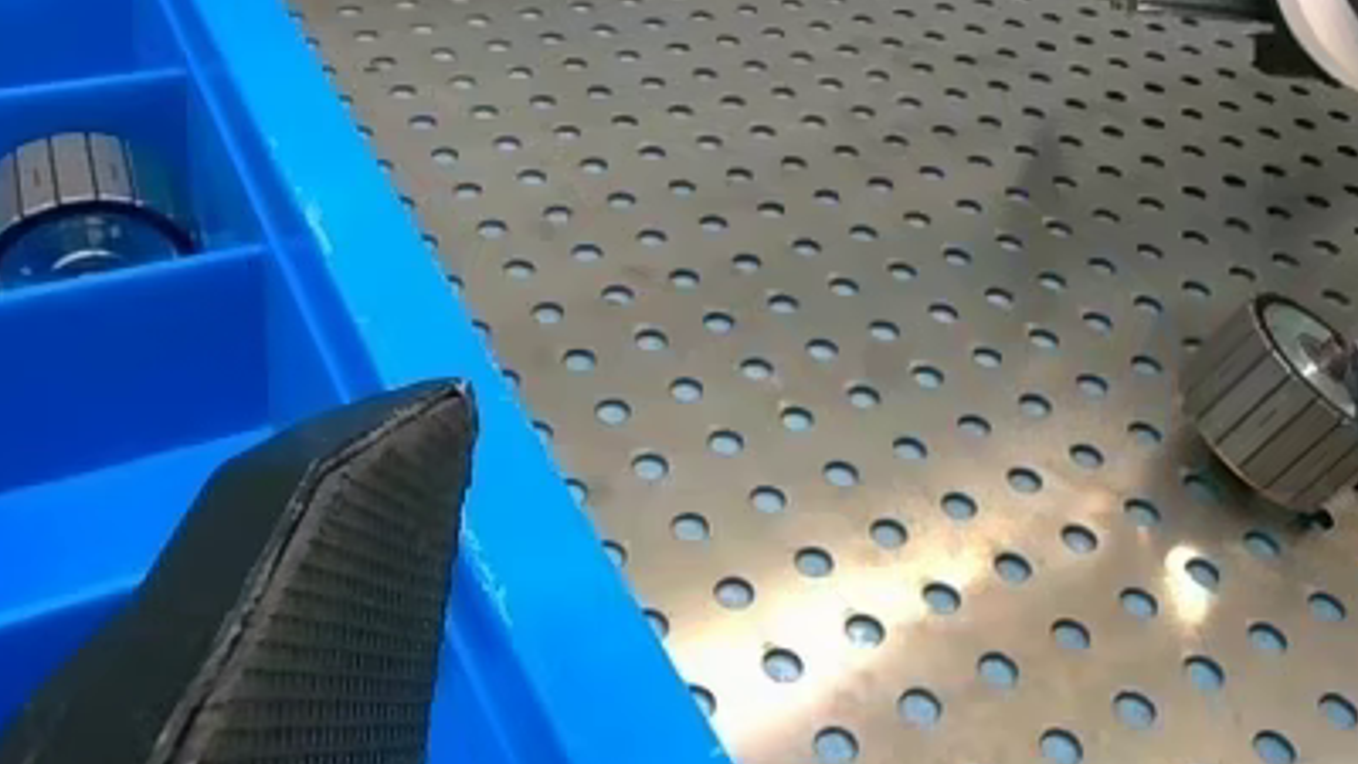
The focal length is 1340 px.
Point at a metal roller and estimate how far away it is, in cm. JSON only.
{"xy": [1264, 385], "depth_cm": 25.0}
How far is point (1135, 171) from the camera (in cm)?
35.6
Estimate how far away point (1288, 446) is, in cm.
24.7
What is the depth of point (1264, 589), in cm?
24.3
